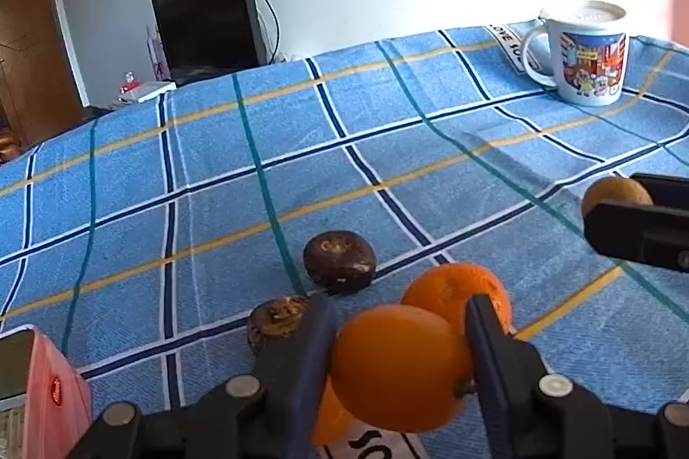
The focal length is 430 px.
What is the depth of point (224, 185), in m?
0.323
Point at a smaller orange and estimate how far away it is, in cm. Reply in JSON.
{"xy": [444, 288], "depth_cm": 17.1}
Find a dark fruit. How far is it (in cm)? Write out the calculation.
Position in the image: (340, 261)
Opposite edges: (304, 262), (376, 262)
Apparent size = 376 - 304 = 72 px
True size ~ 3.7 cm
Distance from the camera = focal length * true size / apparent size = 430 * 3.7 / 72 = 22.1 cm
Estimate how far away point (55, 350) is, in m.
0.147
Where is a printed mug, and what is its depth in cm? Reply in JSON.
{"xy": [587, 35], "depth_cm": 35.7}
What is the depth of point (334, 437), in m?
0.142
